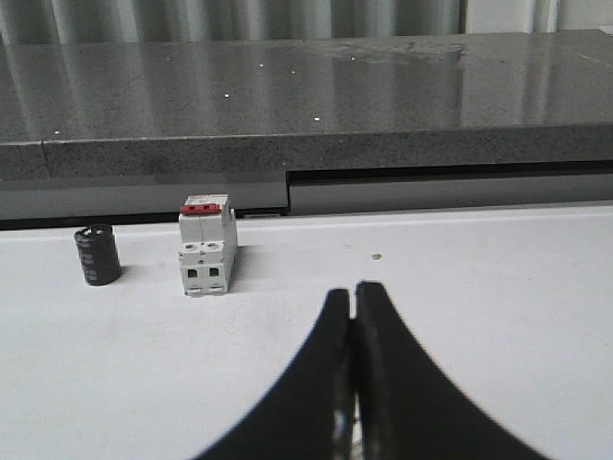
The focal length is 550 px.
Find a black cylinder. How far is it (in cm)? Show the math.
Pixel: (97, 251)
Edge pixels: (91, 225), (106, 284)
Span in pixels = √((106 - 91)² + (284 - 225)²) = 61 px
True span ≈ 5.2 cm
Depth = focal length × true span / span in pixels = 550 × 5.2 / 61 = 46.9 cm
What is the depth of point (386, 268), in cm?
49.5
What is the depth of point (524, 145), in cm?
56.5
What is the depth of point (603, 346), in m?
0.396
